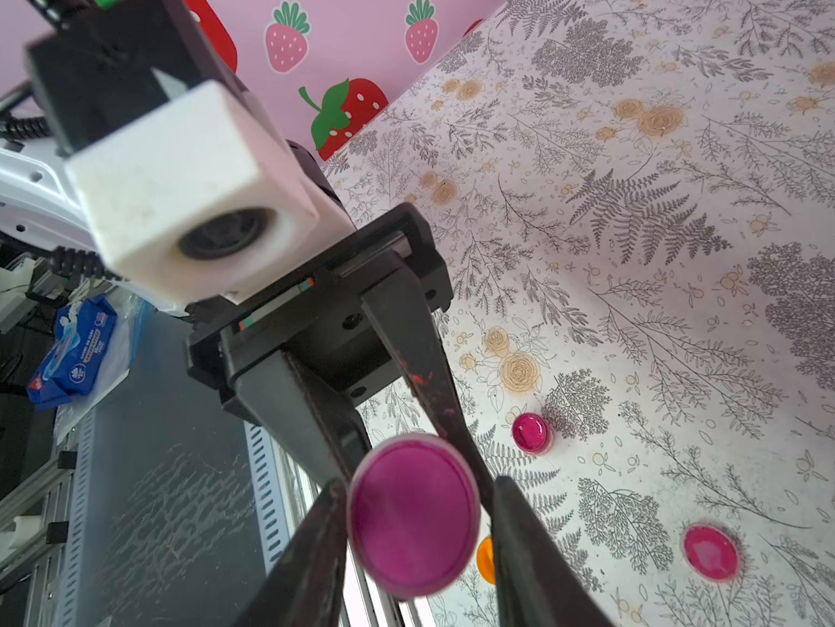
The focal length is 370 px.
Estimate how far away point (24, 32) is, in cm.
46.9
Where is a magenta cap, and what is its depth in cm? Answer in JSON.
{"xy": [414, 511], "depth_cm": 8.9}
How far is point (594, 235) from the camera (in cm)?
40.5
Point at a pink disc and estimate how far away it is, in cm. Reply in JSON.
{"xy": [710, 550], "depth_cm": 26.4}
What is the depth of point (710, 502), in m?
0.282
